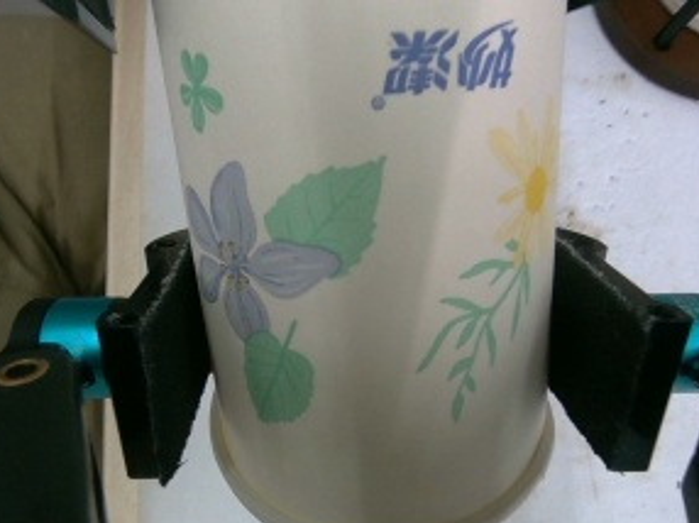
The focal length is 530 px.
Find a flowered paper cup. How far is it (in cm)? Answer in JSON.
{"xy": [365, 111], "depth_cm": 6.7}
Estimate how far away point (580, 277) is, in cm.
9.0
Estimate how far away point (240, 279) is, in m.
0.080
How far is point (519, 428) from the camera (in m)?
0.092
